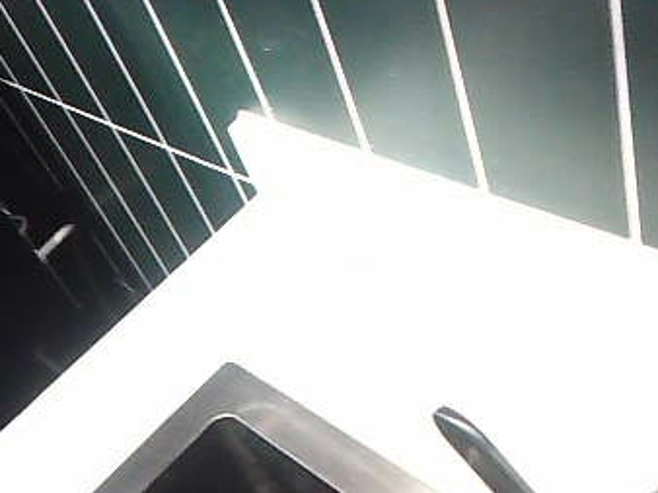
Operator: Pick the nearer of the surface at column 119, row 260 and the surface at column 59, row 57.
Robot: surface at column 59, row 57
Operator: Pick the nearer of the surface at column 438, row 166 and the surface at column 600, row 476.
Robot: surface at column 600, row 476
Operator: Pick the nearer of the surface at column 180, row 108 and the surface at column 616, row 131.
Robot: surface at column 616, row 131
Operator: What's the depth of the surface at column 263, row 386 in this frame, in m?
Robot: 0.440
